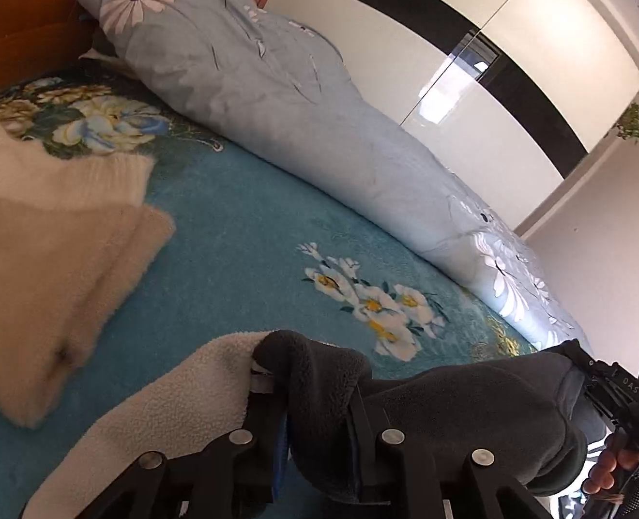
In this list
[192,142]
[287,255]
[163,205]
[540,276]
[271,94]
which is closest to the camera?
[163,205]

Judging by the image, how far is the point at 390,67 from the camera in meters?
1.34

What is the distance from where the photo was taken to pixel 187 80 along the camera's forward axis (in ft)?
1.28

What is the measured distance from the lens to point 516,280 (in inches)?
25.81

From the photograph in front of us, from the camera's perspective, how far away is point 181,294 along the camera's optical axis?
22.7cm

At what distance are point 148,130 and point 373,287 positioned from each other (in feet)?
1.33

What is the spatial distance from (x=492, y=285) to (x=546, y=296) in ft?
1.71

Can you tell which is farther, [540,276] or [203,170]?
[540,276]

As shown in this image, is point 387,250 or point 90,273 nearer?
point 90,273

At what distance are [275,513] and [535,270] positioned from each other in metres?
1.35

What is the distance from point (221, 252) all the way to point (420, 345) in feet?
0.87

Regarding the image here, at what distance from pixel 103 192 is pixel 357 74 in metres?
1.62

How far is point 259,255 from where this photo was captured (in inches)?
12.14

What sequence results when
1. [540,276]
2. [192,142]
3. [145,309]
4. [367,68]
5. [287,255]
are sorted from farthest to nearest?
[367,68] > [540,276] > [192,142] > [287,255] > [145,309]

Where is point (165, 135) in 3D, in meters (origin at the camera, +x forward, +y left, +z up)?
(0.375, 0.226, 0.195)

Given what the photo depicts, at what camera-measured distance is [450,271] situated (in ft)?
1.68

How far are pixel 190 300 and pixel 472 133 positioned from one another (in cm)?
177.4

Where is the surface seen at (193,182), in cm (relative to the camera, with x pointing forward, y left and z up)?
(33.5, 15.3, 9.9)

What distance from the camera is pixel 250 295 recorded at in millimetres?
266

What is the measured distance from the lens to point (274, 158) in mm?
450

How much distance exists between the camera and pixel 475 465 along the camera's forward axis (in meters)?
0.06

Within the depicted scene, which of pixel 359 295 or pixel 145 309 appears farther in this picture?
pixel 359 295

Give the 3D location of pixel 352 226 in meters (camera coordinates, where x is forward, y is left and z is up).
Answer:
(0.456, -0.051, 0.051)
